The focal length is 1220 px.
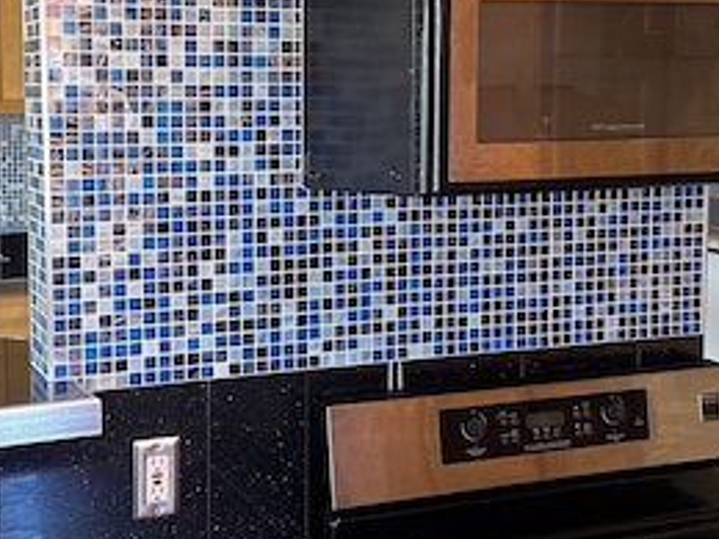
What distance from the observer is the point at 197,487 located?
1.82 metres

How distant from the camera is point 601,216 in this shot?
209 cm

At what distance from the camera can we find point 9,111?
4.35 meters

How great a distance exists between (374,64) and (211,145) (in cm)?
30

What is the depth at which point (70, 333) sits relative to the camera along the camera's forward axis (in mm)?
1701

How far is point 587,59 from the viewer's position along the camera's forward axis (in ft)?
5.30

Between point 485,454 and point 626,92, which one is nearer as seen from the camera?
point 626,92

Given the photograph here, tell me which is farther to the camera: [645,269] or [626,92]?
[645,269]

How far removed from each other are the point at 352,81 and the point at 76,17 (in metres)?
0.39

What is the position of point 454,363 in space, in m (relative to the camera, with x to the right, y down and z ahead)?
(0.15, 0.15, 1.99)

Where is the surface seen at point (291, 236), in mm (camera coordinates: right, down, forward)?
(-103, -51, 1839)

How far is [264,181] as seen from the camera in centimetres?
181

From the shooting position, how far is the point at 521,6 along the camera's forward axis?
61.3 inches

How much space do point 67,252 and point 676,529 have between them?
113 cm

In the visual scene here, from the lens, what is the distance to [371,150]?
64.5 inches

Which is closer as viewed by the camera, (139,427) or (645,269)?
(139,427)

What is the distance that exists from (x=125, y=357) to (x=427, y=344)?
49 centimetres

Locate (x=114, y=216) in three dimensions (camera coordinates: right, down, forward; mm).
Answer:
(-346, -75, 1708)

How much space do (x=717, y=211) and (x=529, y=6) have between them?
84.5 inches

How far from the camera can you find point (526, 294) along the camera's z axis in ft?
6.71

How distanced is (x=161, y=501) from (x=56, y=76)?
63 centimetres
